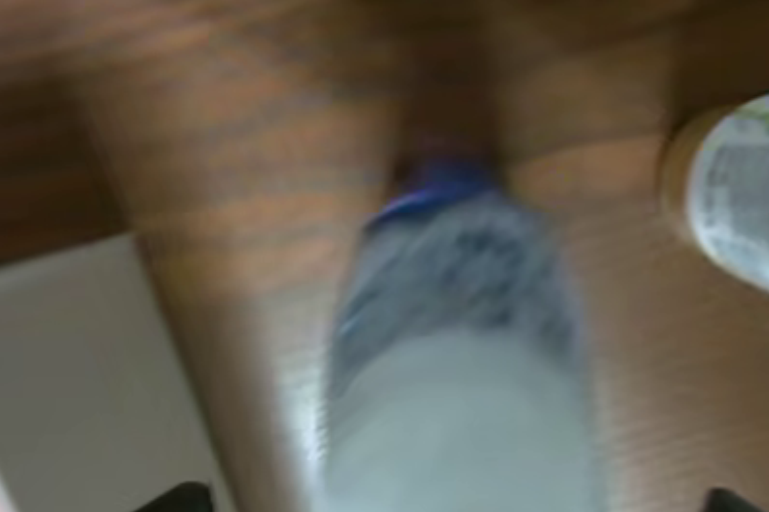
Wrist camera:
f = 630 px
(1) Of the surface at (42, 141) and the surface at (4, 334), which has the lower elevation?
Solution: The surface at (42, 141) is lower.
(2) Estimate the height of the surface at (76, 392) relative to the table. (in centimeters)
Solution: It's 5.5 centimetres up.
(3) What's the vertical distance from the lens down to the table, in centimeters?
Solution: It's 20.0 centimetres up.
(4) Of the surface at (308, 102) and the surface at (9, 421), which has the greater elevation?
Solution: The surface at (9, 421) is higher.
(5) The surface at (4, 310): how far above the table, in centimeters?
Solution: It's 6.7 centimetres up.
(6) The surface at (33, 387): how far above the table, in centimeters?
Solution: Its height is 6.9 centimetres.
